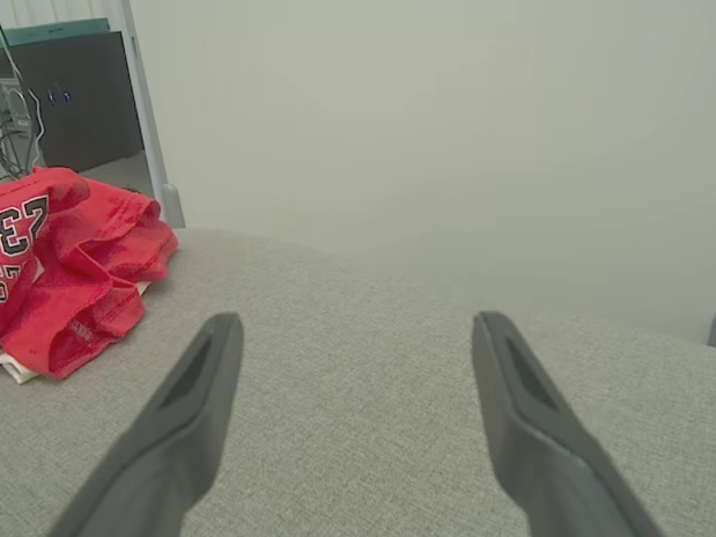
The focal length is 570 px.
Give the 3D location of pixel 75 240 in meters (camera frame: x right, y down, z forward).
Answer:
(-0.198, -0.020, 0.393)

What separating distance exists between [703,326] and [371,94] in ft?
1.634

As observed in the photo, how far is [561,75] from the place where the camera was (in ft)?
2.058

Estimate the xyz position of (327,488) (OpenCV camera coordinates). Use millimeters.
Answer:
(-13, 95, 243)

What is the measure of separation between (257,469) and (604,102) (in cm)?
54.2

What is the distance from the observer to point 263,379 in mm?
319

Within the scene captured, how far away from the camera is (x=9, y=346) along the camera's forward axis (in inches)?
13.24

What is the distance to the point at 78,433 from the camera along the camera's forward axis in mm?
288

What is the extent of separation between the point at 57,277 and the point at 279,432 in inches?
8.00

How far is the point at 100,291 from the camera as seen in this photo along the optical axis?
1.178 ft

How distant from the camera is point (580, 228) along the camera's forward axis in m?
0.678

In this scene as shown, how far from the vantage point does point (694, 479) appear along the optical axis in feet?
0.785

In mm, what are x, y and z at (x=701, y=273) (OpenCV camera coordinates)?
(372, 5, 619)

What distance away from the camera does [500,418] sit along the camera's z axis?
0.085 meters

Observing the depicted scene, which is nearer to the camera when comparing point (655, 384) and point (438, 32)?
point (655, 384)

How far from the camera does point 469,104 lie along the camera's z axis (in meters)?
0.704

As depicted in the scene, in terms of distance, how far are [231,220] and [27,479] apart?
824 millimetres

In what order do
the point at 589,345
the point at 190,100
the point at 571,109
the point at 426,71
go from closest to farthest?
the point at 589,345 < the point at 571,109 < the point at 426,71 < the point at 190,100

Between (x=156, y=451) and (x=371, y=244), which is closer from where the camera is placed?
(x=156, y=451)

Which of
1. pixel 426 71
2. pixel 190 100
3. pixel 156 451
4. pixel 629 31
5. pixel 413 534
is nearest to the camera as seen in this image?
pixel 156 451

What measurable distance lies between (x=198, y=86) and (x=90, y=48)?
1.120m

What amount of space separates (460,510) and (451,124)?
0.577 meters

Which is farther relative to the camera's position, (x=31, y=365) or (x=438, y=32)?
(x=438, y=32)
